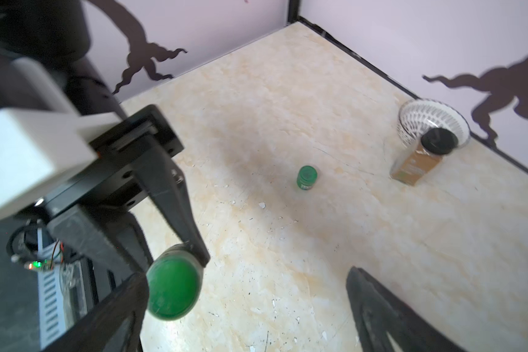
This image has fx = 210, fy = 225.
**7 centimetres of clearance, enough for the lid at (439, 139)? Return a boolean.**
true

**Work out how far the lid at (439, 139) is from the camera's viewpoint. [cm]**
31.4

